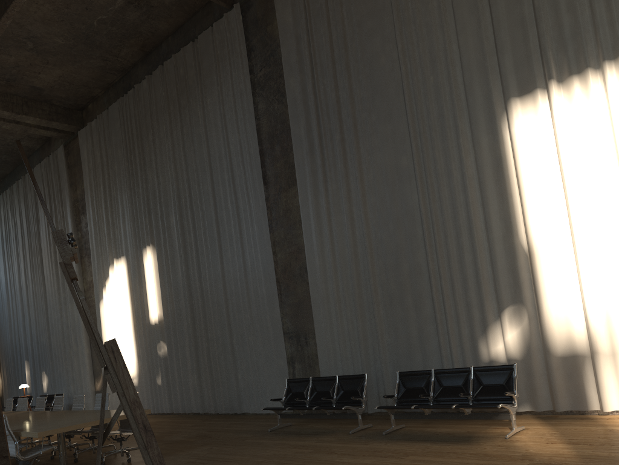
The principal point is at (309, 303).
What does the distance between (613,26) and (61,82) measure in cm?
1359

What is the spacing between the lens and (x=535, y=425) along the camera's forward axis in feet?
22.5

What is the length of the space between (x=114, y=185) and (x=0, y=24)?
4667 mm

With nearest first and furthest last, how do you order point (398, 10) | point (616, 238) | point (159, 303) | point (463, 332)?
point (616, 238) < point (463, 332) < point (398, 10) < point (159, 303)

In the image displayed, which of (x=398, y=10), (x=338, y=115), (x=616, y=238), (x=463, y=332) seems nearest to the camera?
(x=616, y=238)

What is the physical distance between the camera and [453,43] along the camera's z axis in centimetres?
805

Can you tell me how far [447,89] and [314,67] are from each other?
9.33 feet

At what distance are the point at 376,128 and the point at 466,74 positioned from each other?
1701 mm

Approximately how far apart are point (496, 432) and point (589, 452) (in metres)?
1.55

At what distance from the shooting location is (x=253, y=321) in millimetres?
11268

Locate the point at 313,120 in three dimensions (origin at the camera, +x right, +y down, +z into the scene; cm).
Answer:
(7, -343, 991)

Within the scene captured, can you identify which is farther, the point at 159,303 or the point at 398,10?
the point at 159,303

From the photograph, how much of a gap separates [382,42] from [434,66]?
1163 mm

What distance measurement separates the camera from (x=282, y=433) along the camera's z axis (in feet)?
28.7

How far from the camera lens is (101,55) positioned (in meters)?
13.6

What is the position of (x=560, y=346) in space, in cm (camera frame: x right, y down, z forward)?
(338, 57, 715)

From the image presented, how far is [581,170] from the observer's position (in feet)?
22.7

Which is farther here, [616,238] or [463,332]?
[463,332]

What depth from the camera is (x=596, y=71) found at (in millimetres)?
6777

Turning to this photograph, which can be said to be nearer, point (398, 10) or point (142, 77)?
point (398, 10)

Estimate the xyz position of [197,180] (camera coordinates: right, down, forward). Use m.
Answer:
(-2.59, -2.87, 12.35)

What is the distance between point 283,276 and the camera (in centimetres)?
1085

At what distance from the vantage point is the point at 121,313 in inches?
587
